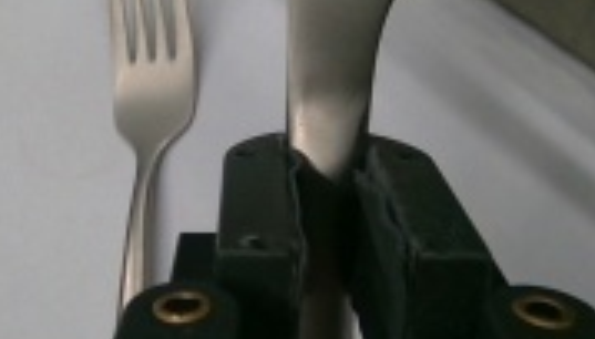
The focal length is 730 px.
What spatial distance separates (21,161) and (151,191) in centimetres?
4.1

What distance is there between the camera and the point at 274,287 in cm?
7.1

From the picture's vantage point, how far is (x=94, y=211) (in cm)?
18.6

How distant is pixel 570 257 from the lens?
0.538 ft

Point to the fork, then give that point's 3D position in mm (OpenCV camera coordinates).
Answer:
(151, 81), at (-40, -24, 196)

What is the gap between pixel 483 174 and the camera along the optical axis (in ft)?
0.569

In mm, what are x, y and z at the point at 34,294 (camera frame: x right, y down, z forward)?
(-67, 32, 181)

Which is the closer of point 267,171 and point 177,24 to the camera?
point 267,171

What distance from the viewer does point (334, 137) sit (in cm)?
8.8

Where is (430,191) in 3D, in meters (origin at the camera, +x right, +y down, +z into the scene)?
(0.015, 0.002, 0.082)

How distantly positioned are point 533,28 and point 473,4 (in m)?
0.016

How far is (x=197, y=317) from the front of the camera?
67 mm

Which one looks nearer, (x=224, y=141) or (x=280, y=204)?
(x=280, y=204)

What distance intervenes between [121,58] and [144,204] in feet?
0.150

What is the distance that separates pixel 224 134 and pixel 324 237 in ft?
0.334

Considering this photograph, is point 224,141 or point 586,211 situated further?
point 224,141

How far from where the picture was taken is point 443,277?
0.230 ft

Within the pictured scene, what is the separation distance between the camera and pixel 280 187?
0.082 metres
